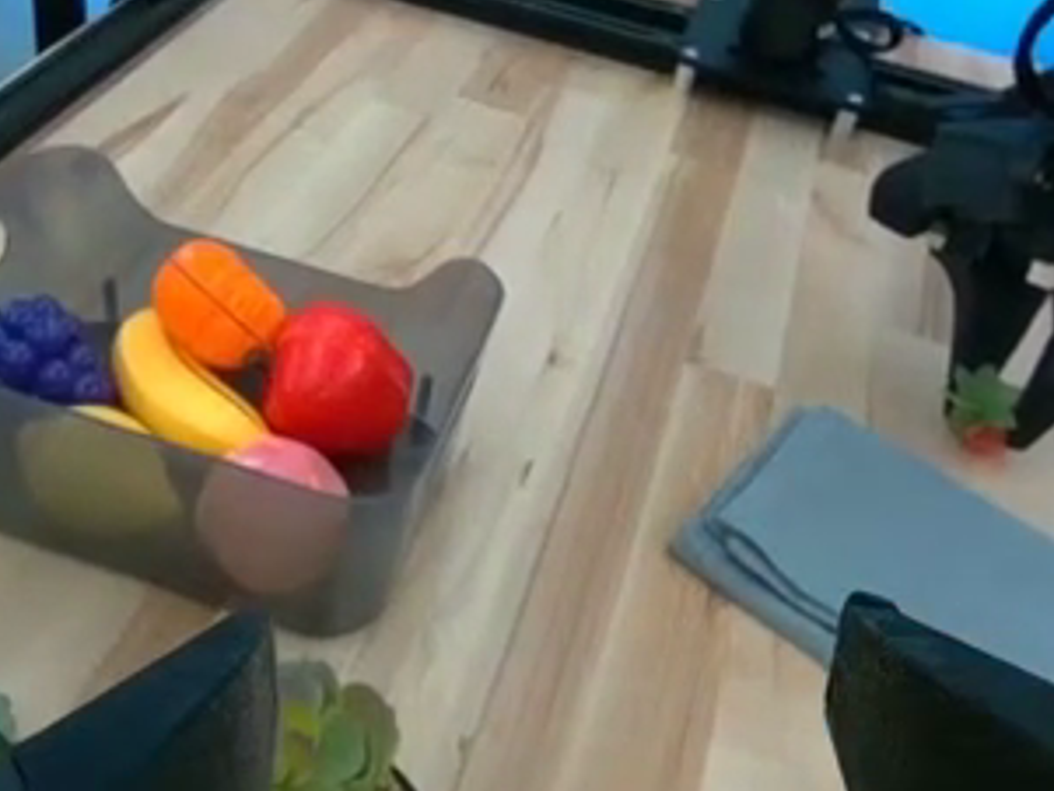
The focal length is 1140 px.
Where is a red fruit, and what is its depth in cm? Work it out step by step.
Pixel: (337, 376)
Edge pixels: (269, 348), (410, 418)
Apparent span = sqrt((410 - 269)**2 + (418 - 348)**2) = 157 px
Actual span ~ 6.0 cm
Distance = focal length * actual span / apparent span = 1140 * 6.0 / 157 = 43.6 cm
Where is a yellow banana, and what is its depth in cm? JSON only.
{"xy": [173, 393], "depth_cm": 42.4}
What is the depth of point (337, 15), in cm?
75.2
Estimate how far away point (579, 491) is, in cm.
46.7
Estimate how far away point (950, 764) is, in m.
0.083
